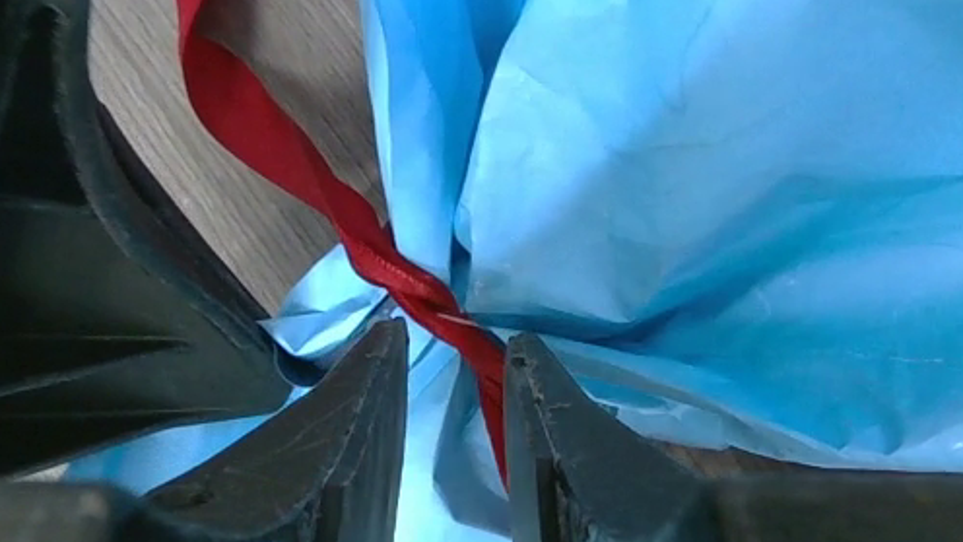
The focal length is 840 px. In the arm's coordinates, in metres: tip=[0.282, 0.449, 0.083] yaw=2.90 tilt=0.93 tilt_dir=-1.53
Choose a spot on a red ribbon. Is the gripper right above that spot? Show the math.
Red ribbon: at (249, 123)
Where the gripper would land: (479, 334)
Error right in the picture ≈ -0.080 m
Error up in the picture ≈ 0.050 m
Picture right, in the arm's axes = (cos(yaw), sin(yaw)) = (cos(2.90), sin(2.90)) = (-0.971, 0.239)
Picture up, in the arm's axes = (-sin(yaw), cos(yaw)) = (-0.239, -0.971)
Move = error right · picture right + error up · picture up = -0.080 · (-0.971, 0.239) + 0.050 · (-0.239, -0.971) = (0.066, -0.068) m
Target = tip + move = (0.282, 0.449) + (0.066, -0.068) = (0.348, 0.381) m
Length of the move = √(0.066² + (-0.068)²) = 0.095 m
Lined up (within 0.02 m)? 0.095 ≥ 0.02, so no
